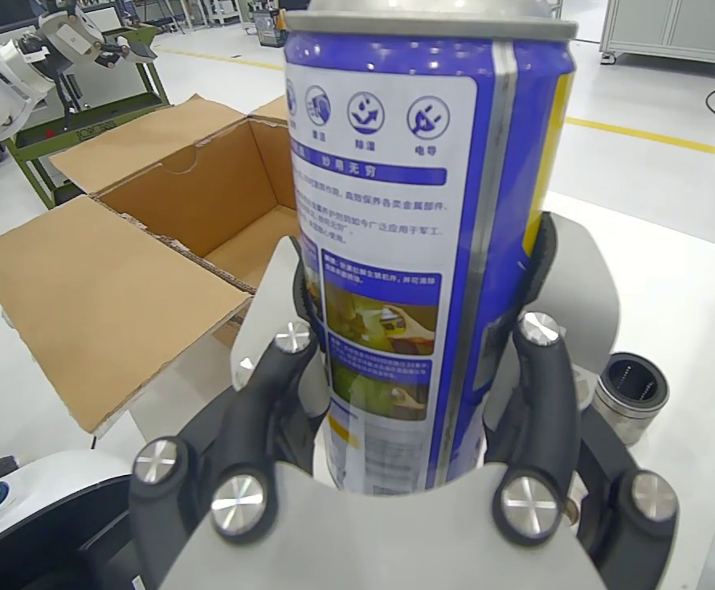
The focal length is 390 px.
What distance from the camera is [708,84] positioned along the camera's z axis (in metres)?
2.143

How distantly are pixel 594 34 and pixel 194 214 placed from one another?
4.298 meters

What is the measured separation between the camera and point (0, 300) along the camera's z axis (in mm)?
319

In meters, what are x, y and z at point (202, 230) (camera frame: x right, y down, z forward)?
(-0.222, -0.090, 0.559)

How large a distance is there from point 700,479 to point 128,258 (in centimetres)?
49.8

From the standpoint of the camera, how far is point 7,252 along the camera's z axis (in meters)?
0.371

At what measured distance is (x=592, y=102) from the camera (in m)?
2.201

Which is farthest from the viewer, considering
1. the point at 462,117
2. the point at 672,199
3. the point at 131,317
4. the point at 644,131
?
the point at 644,131

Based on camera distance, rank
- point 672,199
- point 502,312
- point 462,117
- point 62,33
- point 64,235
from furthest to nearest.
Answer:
point 672,199 → point 62,33 → point 64,235 → point 502,312 → point 462,117

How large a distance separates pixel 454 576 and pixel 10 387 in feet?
5.279

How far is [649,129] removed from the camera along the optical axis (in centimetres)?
186.3

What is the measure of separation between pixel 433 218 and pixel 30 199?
9.278 feet

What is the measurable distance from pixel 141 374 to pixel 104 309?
78 mm

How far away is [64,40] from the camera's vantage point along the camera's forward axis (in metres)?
0.474

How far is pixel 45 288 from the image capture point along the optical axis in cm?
32.2

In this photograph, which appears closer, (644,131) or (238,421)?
(238,421)

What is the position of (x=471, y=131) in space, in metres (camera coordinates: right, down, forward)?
(0.020, -0.029, 0.064)

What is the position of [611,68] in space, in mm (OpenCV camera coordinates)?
(1968, -1748, 2559)

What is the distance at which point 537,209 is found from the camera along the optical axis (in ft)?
0.272

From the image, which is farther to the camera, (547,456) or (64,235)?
(64,235)

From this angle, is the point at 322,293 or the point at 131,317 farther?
the point at 131,317

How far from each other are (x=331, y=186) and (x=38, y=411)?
4.840ft

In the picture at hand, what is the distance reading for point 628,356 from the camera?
289 millimetres
